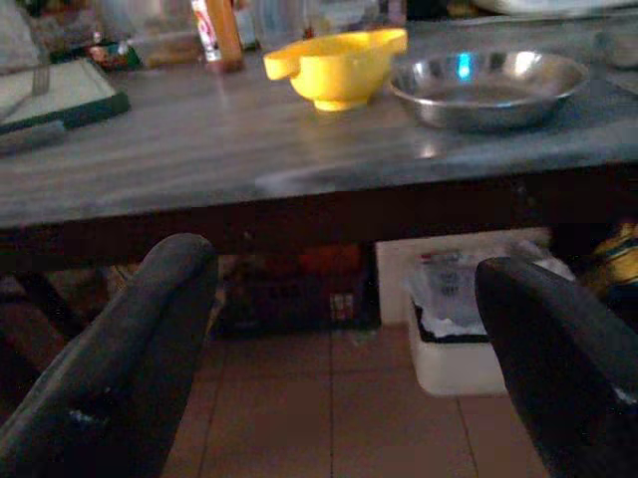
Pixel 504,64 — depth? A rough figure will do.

About 37cm

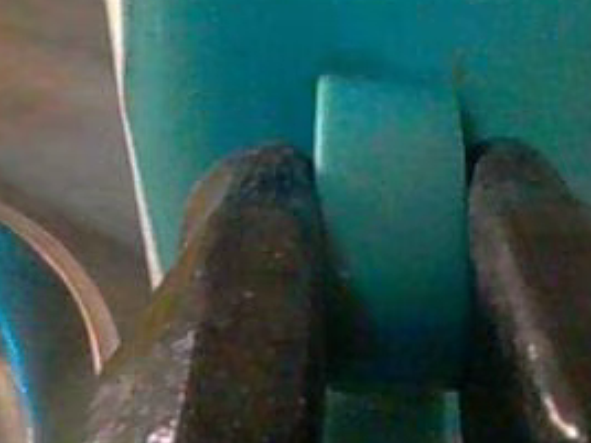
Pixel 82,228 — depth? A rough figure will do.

About 25cm

